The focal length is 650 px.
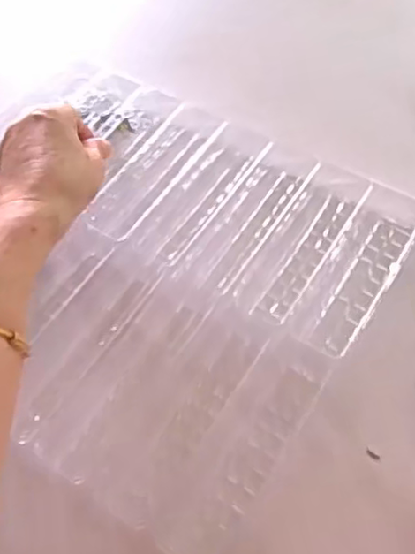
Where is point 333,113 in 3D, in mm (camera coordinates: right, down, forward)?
(141, -183, 706)

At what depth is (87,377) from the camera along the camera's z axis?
20.89 inches

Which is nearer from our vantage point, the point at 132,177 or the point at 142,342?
the point at 142,342

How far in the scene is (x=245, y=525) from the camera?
0.455 m

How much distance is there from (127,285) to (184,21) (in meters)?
0.414

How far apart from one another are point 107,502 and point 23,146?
0.847 ft

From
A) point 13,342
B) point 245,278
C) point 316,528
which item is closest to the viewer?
point 13,342

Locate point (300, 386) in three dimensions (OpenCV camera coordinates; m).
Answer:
(0.071, 0.082, 0.500)

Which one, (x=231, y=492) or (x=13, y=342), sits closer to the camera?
(x=13, y=342)

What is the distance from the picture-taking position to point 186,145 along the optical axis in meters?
0.647

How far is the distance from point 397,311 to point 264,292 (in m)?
0.110

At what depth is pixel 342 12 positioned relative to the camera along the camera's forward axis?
793 mm

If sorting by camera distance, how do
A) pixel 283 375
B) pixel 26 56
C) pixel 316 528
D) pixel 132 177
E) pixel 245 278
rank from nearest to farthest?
pixel 316 528 < pixel 283 375 < pixel 245 278 < pixel 132 177 < pixel 26 56

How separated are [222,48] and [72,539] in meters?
0.552

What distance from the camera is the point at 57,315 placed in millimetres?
554

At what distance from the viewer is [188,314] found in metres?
0.544

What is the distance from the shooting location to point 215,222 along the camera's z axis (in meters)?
0.594

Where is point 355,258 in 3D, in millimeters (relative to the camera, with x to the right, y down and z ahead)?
(127, -16, 550)

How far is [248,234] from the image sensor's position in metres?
0.581

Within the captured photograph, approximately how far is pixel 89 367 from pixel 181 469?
0.115 metres

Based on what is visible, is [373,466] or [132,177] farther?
[132,177]

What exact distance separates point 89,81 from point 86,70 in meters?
0.026

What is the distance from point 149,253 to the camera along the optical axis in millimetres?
577
